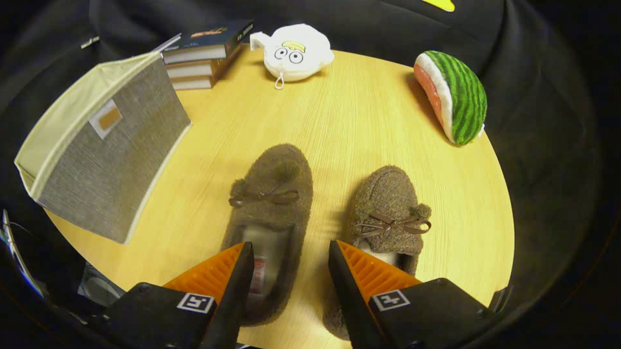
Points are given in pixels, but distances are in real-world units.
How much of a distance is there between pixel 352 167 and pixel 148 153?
30.8 cm

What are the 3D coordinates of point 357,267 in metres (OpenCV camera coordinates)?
(0.029, 0.064, 0.113)

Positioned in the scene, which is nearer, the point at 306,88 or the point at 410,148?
the point at 410,148

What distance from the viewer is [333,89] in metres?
0.424

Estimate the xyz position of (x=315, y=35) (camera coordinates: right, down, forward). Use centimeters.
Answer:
(2.0, -36.1, 38.6)

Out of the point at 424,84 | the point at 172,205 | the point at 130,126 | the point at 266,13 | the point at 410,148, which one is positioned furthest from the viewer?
the point at 266,13

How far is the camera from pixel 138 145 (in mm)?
220

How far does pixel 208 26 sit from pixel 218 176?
20.78 inches

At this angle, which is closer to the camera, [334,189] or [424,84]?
[334,189]

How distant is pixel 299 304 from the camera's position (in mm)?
196

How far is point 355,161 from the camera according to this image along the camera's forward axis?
315 mm

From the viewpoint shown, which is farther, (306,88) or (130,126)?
(306,88)

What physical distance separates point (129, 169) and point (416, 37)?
915 mm

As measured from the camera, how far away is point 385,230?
180 mm

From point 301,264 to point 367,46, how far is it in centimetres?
78.1

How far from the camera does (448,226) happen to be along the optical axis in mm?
260

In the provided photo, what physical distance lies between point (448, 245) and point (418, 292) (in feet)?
0.772

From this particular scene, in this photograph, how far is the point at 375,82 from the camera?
0.463 meters

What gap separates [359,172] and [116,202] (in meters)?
0.347

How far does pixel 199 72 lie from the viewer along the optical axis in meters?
0.351

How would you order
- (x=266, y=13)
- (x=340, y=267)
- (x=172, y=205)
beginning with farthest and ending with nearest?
(x=266, y=13) > (x=172, y=205) > (x=340, y=267)

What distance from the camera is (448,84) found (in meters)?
0.313

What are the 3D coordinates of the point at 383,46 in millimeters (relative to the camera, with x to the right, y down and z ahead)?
(277, -521, 603)
